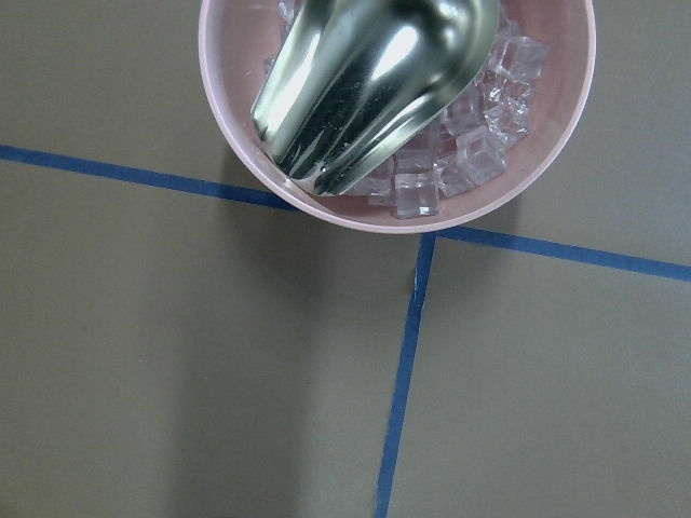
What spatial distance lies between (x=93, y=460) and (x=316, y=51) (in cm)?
30.5

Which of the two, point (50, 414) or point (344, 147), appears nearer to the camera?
point (344, 147)

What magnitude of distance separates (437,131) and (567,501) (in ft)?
0.86

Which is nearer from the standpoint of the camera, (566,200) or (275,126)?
(275,126)

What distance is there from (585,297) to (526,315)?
43 mm

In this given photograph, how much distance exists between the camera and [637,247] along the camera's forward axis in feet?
1.12

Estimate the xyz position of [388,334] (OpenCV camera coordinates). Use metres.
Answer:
(0.028, 0.053, 0.342)

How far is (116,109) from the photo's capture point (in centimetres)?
34.9

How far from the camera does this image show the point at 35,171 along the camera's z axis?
34.9 cm

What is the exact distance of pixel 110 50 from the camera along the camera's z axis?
35.1cm

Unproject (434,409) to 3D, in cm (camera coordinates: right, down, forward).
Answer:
(6.0, 10.4, 34.0)

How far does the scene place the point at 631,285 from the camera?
0.34 meters

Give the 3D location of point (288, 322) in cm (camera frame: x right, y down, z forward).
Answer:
(-4.0, 4.5, 34.3)

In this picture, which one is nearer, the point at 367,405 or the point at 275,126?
the point at 275,126

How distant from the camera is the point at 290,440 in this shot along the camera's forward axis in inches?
13.41

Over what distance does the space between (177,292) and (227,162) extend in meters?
0.10

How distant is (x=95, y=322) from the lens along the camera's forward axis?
34.5 cm

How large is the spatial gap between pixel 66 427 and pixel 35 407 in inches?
1.03

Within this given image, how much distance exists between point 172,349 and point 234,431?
0.07 meters

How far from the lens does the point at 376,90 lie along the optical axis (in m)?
0.27

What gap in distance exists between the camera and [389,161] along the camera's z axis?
292 mm
